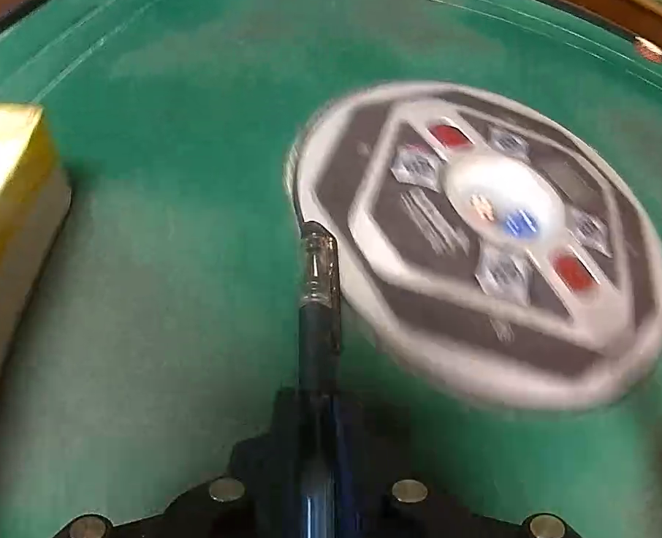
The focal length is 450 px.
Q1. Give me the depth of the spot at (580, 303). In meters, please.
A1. 0.163

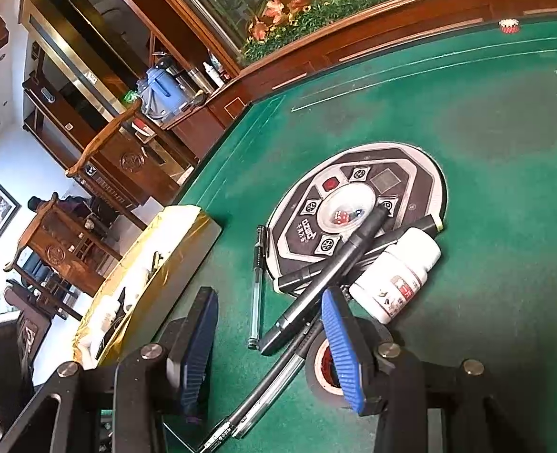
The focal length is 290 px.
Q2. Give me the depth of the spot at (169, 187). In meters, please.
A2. 1.179

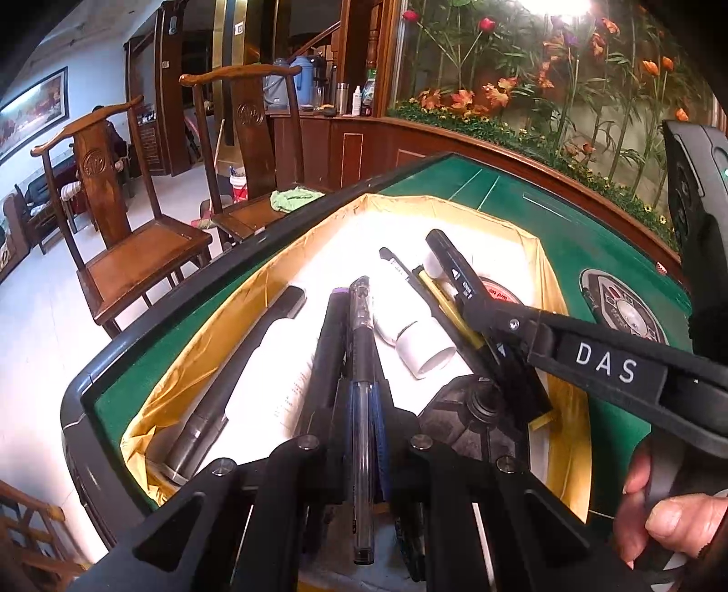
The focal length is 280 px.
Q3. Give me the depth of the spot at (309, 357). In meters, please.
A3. 0.134

